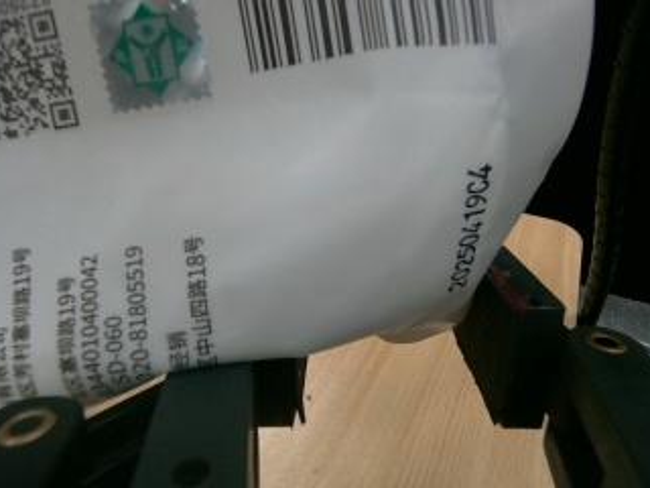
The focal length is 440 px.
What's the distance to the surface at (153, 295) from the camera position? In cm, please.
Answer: 6.4
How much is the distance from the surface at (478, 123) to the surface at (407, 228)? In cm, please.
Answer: 1.8
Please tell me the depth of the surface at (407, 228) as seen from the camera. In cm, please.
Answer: 6.4
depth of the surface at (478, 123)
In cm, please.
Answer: 6.2
